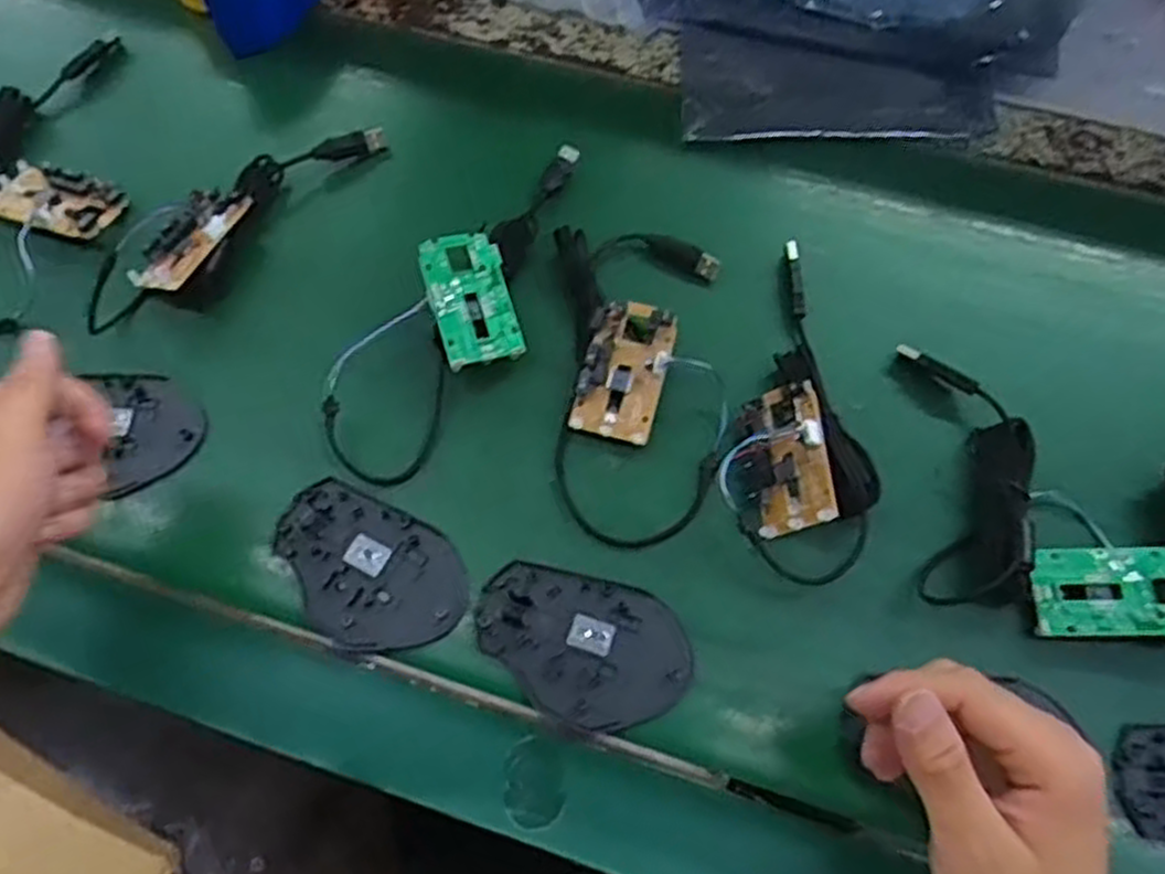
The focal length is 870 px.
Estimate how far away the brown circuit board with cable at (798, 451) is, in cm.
47.7
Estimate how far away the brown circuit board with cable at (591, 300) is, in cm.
49.7
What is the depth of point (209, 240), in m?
0.54
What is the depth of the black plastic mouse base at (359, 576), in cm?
46.0
